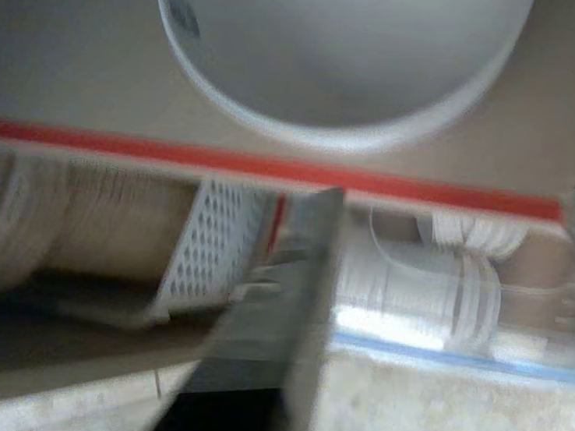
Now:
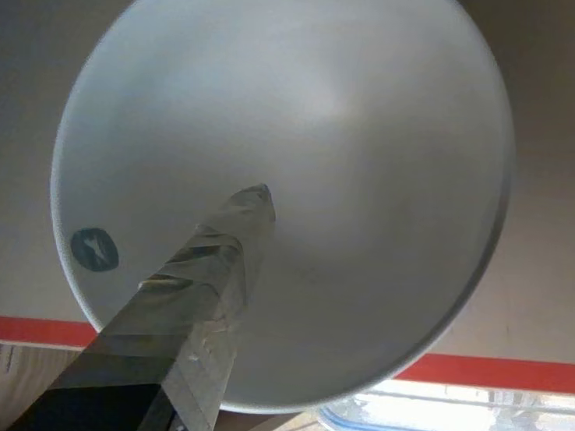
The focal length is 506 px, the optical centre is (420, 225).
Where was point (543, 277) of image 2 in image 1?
[534, 131]
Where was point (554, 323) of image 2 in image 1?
[539, 167]
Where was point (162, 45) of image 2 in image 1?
out of view
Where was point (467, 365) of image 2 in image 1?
[464, 193]
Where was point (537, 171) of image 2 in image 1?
[537, 50]
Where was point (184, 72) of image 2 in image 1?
out of view
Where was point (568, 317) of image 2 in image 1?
[551, 163]
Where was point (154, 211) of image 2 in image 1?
[227, 12]
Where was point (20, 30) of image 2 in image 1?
out of view
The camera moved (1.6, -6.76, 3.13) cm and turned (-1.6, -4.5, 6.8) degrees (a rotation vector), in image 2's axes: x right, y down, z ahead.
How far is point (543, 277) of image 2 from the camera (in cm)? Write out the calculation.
Match in image 1: (534, 131)
Lens distortion: small
Corrected for the turn = (534, 131) rotated by (1.6, 4.5, -6.8) degrees = (564, 99)
Shift in y = 99 - 277 = -178 px
Pixels from centre = 99 - 225 = -126 px
Depth = (focal length * move down - pixels from centre * move ahead) / shift = (506 * (-6.76) - (-126) * 3.13) / (-178) = (-3420.56 - (-394.38)) / (-178) = -3026.18 / (-178) = 17.0 cm
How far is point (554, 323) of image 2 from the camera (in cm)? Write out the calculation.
Match in image 1: (539, 167)
Lens distortion: small
Corrected for the turn = (539, 167) rotated by (1.6, 4.5, -6.8) degrees = (573, 135)
Shift in y = 135 - 323 = -188 px
Pixels from centre = 135 - 225 = -90 px
Depth = (focal length * move down - pixels from centre * move ahead) / shift = (506 * (-6.76) - (-90) * 3.13) / (-188) = (-3420.56 - (-281.7)) / (-188) = -3138.86 / (-188) = 16.7 cm
